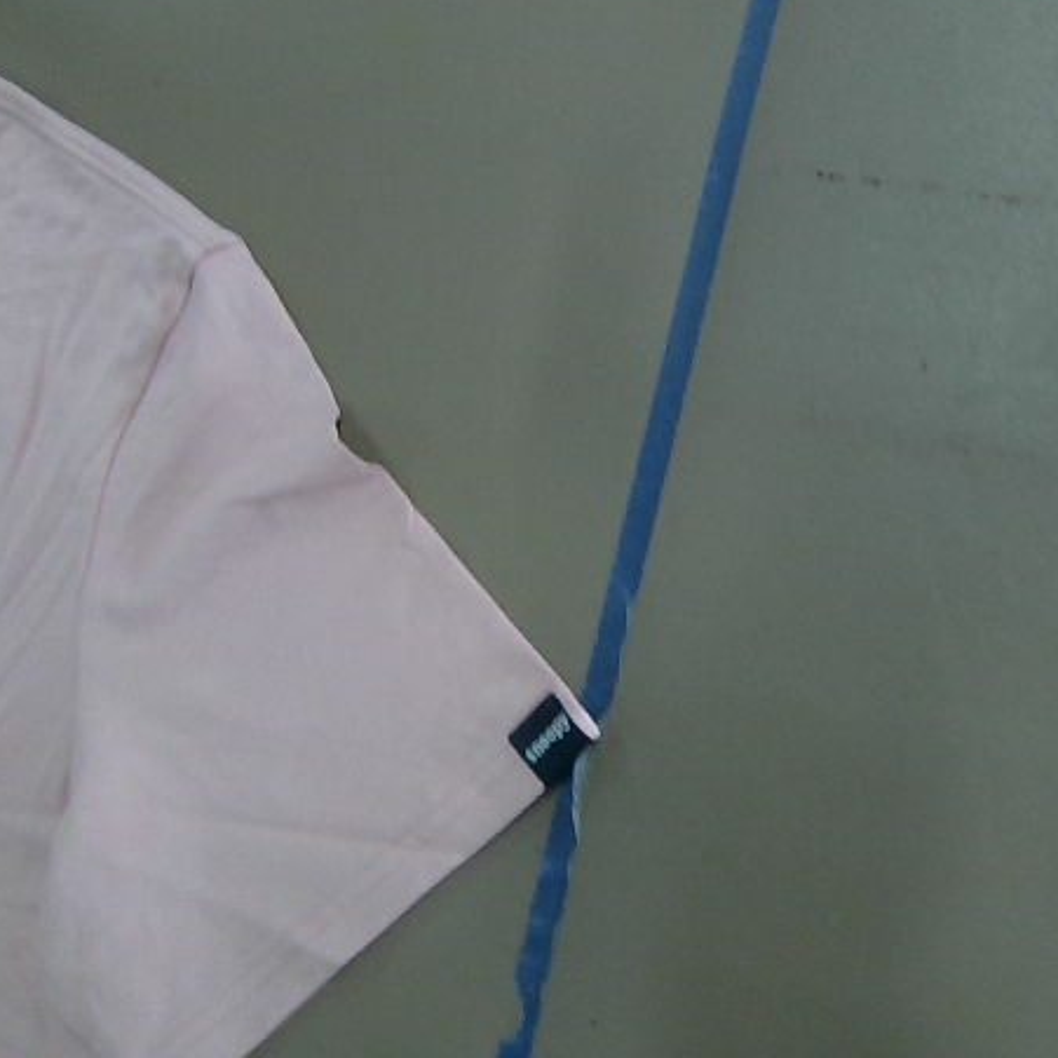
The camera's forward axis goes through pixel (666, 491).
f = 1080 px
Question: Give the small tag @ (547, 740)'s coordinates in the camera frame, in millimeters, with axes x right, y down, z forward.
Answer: -36, 75, 328

